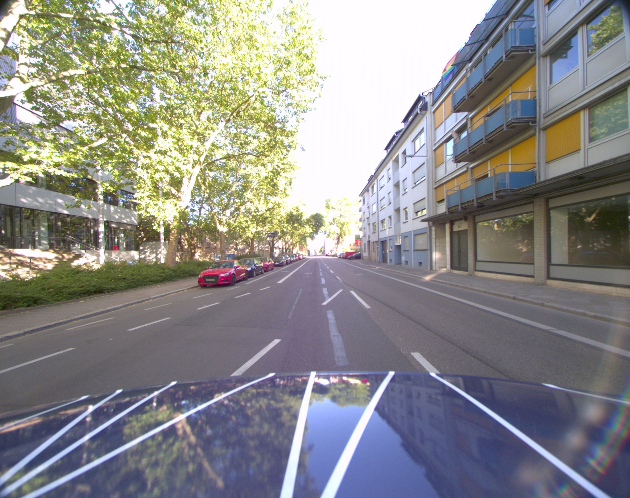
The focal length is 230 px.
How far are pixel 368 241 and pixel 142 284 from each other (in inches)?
1336

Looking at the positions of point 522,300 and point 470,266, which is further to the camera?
point 470,266

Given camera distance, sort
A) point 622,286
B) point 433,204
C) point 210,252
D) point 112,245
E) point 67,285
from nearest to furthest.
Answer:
point 622,286 → point 67,285 → point 433,204 → point 112,245 → point 210,252

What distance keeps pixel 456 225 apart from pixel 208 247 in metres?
49.0

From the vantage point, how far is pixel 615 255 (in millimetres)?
12751

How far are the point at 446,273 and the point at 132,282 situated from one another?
17.9 m

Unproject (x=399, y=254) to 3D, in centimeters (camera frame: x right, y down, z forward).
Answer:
(954, 60, 2609)

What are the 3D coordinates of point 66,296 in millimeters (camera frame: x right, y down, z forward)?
(-8708, 1682, 8050)

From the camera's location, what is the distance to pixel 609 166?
6.19m

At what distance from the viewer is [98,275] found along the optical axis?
10.6m

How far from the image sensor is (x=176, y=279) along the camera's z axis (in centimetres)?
1423

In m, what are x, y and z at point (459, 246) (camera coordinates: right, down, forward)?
(8.85, -0.12, 14.23)

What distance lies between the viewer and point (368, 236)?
4011 cm

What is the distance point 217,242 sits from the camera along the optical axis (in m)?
55.9

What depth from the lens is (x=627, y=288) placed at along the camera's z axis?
6585 mm

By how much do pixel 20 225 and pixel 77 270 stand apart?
14671 mm

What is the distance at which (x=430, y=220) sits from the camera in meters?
15.8

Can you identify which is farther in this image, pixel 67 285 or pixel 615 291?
pixel 67 285

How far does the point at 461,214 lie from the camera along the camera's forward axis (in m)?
13.1

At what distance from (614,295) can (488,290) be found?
309 cm

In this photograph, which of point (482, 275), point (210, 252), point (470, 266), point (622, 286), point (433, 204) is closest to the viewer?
point (622, 286)

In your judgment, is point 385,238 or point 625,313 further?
point 385,238

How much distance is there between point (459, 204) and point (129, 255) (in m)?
32.2
